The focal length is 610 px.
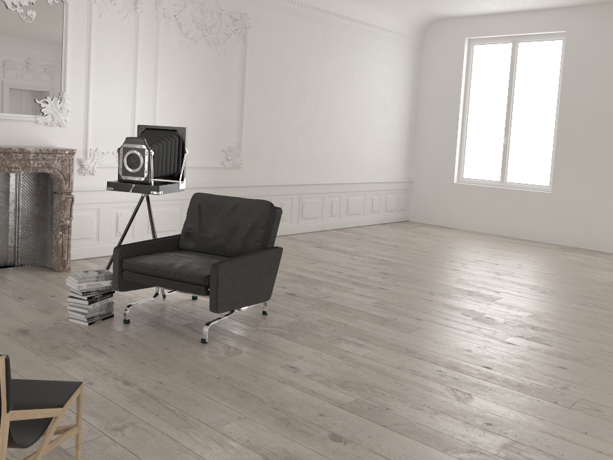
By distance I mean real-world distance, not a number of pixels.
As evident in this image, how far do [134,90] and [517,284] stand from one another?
4.87m

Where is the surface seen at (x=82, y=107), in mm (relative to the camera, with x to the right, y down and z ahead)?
(-2432, -1328, 6484)

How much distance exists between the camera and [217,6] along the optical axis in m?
7.63

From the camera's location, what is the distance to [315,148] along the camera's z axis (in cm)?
953

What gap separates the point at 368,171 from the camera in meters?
10.7

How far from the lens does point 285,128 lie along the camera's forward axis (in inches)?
352

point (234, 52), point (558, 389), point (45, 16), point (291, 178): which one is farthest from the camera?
point (291, 178)

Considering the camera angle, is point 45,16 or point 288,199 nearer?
point 45,16

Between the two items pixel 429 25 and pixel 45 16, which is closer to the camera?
pixel 45 16

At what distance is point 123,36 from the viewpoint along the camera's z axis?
264 inches

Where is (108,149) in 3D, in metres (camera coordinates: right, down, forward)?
(-2.24, -0.91, 6.80)

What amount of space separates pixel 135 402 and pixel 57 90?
13.4ft

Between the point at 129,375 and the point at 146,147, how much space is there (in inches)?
83.2

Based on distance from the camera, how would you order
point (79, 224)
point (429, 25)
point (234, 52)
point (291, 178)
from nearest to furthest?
point (79, 224), point (234, 52), point (291, 178), point (429, 25)

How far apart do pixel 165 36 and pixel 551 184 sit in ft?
22.1

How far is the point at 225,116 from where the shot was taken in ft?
26.3

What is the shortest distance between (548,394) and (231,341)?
6.96 ft

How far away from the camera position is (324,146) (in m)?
9.69

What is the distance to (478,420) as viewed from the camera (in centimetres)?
348

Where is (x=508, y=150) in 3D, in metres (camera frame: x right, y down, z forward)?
(3.52, -1.40, 10.68)

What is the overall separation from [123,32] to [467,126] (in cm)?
670

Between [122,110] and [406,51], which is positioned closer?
[122,110]

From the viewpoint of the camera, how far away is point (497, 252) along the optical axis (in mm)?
8970
